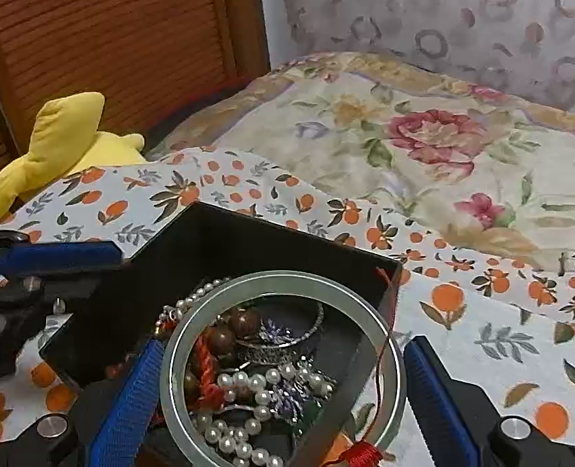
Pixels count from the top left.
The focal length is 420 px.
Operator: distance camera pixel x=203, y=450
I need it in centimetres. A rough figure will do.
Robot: 10 centimetres
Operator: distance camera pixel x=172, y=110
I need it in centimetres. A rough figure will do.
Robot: 109 centimetres
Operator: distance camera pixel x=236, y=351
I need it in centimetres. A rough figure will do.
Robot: 19 centimetres
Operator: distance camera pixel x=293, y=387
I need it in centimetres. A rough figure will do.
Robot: 19 centimetres
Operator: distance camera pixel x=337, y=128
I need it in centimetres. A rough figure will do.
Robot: 100 centimetres
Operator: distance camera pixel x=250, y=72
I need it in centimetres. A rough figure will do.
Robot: 138 centimetres
